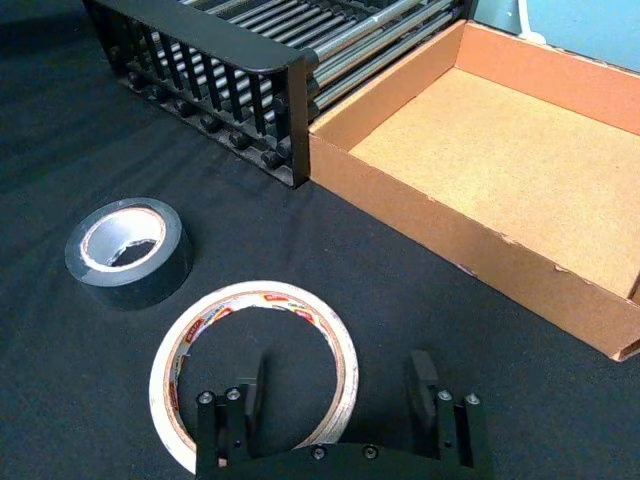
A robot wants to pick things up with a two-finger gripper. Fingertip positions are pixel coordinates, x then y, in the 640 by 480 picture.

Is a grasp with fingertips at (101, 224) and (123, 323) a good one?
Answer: Yes

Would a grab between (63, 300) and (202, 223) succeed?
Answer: Yes

